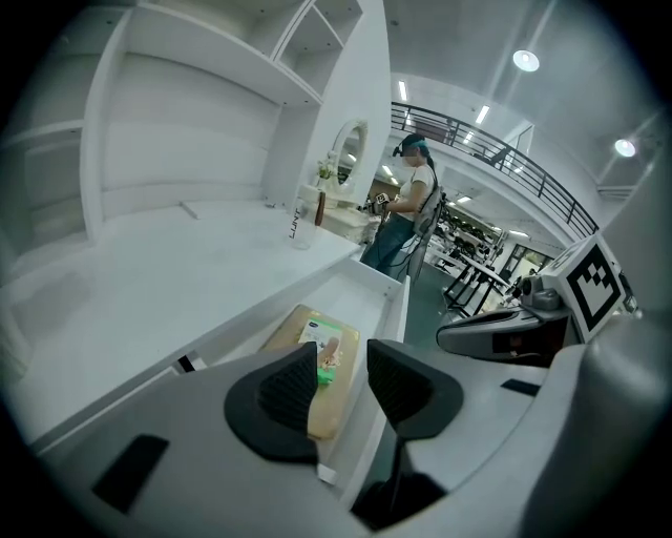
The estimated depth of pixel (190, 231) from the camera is 30 cm.
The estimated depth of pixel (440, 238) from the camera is 402 cm.
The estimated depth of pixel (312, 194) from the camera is 34 cm.
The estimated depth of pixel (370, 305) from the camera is 52 cm.
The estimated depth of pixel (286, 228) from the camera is 51 cm.
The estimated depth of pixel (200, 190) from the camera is 46 cm.
